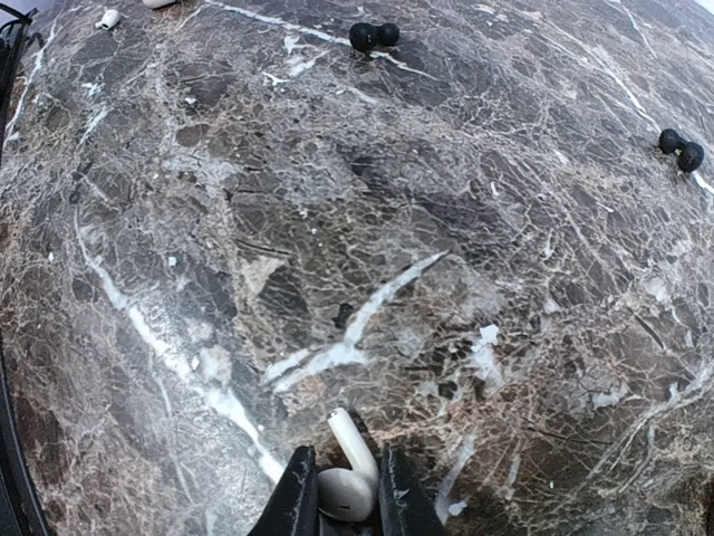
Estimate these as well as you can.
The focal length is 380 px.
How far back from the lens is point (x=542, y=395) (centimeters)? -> Somewhere near 10.4 cm.
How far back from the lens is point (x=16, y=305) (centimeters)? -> Somewhere near 13.1 cm.
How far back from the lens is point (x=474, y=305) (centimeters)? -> Somewhere near 11.8 cm.
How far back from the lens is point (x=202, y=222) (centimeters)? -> Somewhere near 14.0 cm.
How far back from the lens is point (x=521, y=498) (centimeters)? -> Somewhere near 9.1 cm.
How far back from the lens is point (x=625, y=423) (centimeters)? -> Somewhere near 9.6 cm.
